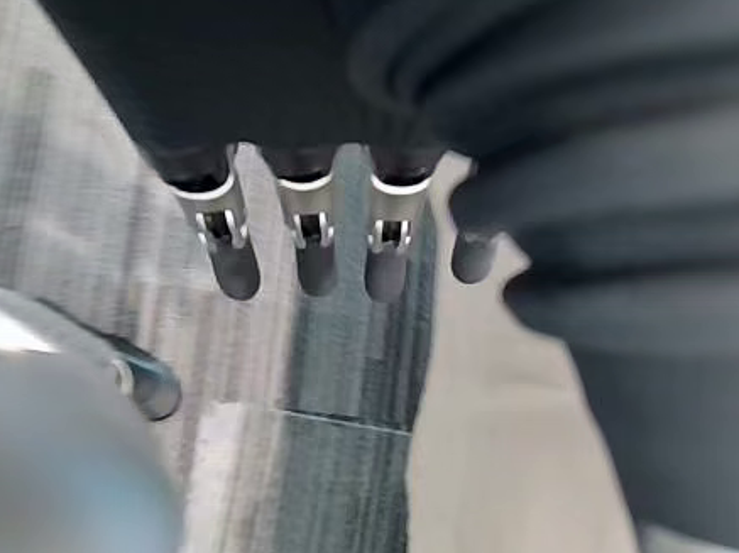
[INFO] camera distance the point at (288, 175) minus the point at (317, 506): -42 centimetres
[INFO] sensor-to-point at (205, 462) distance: 53 centimetres
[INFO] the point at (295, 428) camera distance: 56 centimetres
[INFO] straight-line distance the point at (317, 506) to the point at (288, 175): 51 centimetres
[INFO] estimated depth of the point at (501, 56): 6 centimetres
